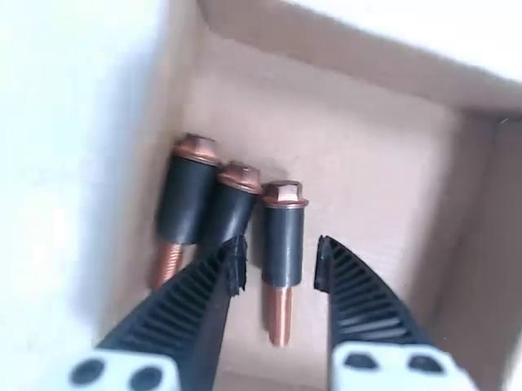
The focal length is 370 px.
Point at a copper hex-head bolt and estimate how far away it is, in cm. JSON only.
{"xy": [283, 199], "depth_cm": 15.7}
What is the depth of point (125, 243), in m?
0.130
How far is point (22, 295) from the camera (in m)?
0.166
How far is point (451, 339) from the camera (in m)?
0.182
